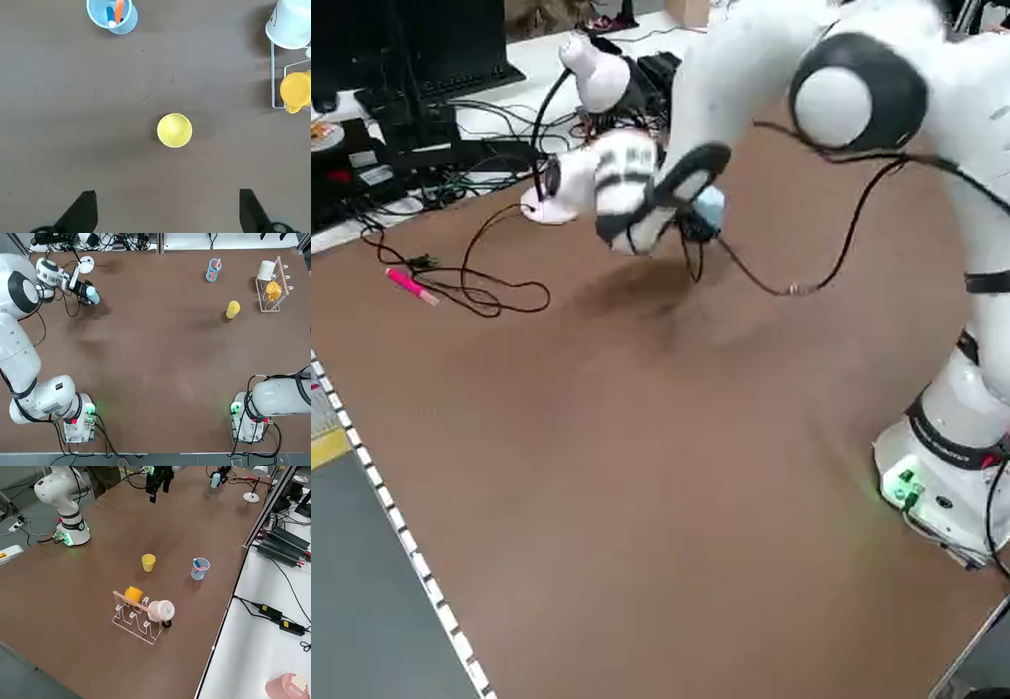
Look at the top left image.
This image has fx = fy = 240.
- Fingertips to the yellow cup at (174,130), what's the distance? Measure in centimeters. Roughly is fine. Just the number.
= 44
